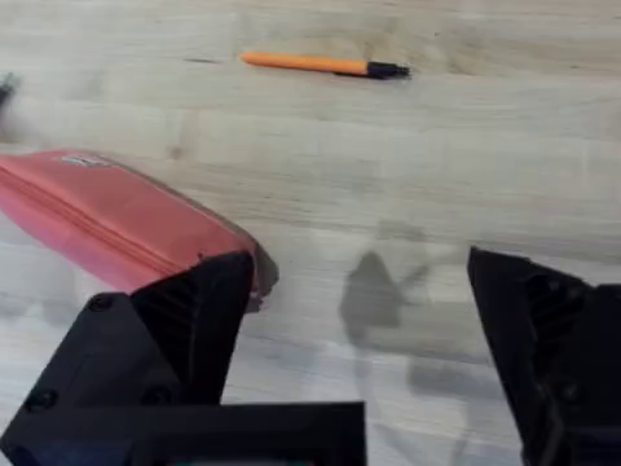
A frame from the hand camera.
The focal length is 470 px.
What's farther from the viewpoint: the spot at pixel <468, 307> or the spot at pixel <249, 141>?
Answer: The spot at pixel <249, 141>
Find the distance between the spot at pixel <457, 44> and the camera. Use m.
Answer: Approx. 0.371 metres
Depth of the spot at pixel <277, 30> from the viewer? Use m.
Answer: Approx. 0.413 metres
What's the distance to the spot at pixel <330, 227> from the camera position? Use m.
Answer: Approx. 0.389 metres
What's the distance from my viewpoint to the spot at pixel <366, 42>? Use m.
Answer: Approx. 0.391 metres
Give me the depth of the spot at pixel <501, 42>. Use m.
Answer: Approx. 0.362 metres
